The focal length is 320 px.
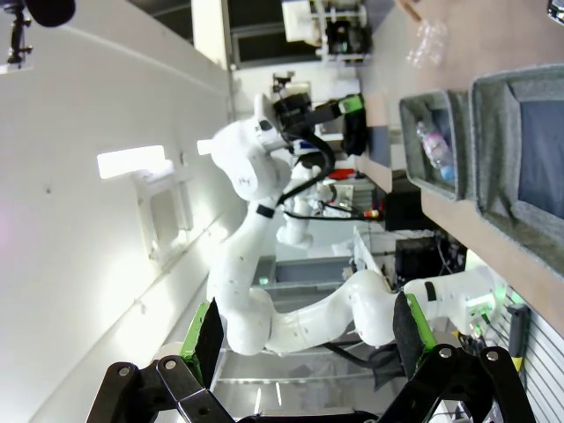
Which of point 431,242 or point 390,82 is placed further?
point 390,82

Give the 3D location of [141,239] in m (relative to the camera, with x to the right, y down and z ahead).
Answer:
(-1.108, 0.167, 2.447)

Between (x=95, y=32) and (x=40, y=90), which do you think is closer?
(x=40, y=90)

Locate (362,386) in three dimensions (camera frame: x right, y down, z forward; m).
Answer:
(0.884, 1.792, 3.072)

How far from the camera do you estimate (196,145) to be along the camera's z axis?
370.3cm

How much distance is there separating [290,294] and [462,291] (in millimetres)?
4238

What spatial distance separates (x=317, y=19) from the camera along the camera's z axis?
4.080 metres

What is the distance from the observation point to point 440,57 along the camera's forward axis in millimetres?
627

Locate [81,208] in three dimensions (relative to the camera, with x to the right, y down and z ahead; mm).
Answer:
(-1240, -62, 1773)

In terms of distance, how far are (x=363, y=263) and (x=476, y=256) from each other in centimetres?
176.1

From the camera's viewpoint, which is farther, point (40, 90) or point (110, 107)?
point (110, 107)

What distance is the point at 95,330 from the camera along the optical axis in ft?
5.820

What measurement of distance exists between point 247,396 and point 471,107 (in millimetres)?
3621

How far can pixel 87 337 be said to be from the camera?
168.9 centimetres

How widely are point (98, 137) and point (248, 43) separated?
387.4 centimetres

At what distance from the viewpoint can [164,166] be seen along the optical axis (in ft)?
9.572

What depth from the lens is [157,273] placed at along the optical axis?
268.7 cm

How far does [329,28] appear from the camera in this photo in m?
4.071

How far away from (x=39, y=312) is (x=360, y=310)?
63.72 inches

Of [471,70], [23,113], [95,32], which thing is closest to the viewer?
[471,70]

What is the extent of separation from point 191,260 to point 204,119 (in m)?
1.832

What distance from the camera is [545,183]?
344 millimetres

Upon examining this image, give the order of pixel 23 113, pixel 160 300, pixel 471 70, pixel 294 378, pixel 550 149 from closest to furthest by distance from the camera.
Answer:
pixel 550 149 < pixel 471 70 < pixel 23 113 < pixel 160 300 < pixel 294 378
